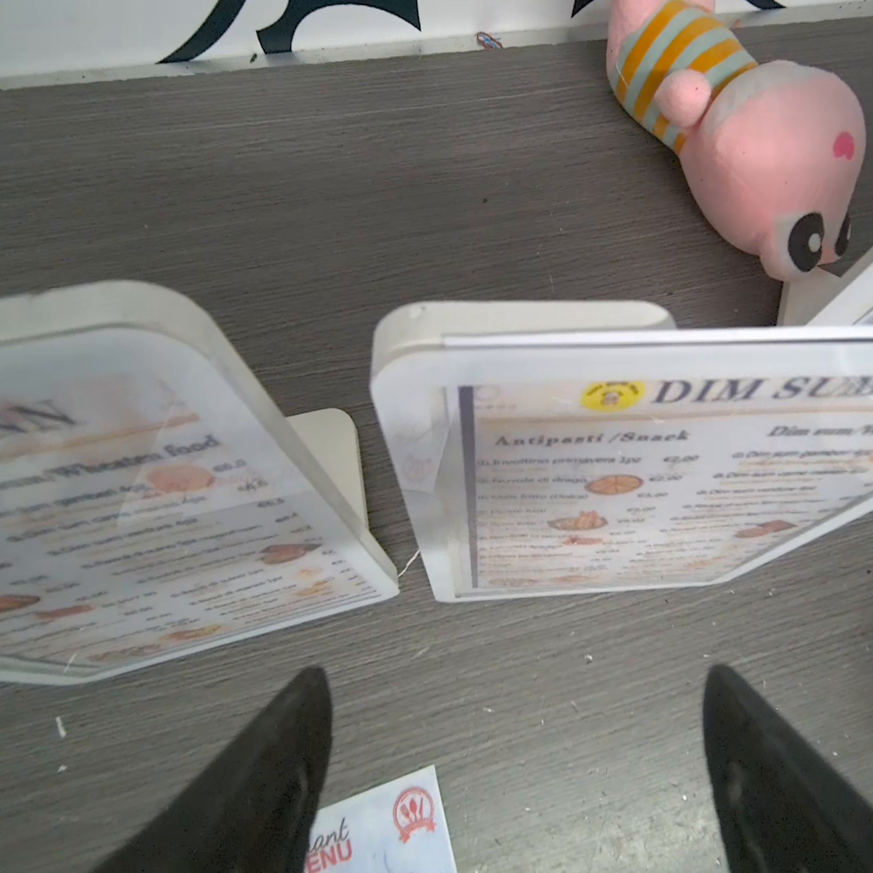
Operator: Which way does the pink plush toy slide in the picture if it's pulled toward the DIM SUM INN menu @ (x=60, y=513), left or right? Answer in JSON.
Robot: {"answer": "left"}
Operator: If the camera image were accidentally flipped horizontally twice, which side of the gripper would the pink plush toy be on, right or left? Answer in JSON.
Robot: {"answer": "right"}
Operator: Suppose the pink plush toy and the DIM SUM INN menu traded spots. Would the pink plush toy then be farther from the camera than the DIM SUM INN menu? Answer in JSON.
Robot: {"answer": "no"}
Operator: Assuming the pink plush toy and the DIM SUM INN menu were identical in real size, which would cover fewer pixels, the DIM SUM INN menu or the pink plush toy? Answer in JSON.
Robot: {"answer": "the pink plush toy"}
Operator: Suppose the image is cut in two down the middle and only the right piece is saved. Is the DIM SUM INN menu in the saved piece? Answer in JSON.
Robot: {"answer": "no"}
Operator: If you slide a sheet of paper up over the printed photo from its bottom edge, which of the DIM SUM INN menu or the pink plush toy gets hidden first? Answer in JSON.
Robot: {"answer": "the DIM SUM INN menu"}
